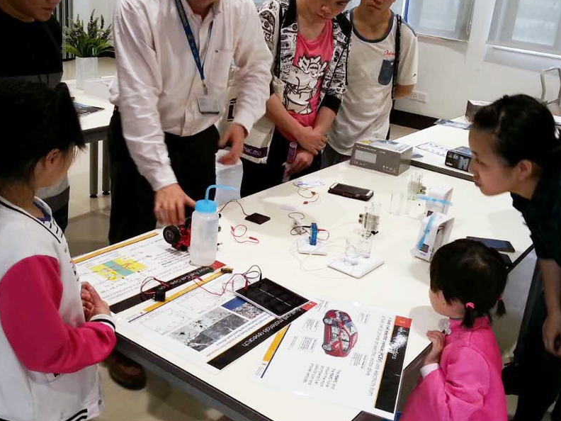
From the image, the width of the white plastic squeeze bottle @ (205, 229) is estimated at 0.07 metres.
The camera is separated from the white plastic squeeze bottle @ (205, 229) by 2.03 metres.
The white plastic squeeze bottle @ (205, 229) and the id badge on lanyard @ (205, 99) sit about 0.49 metres from each other.
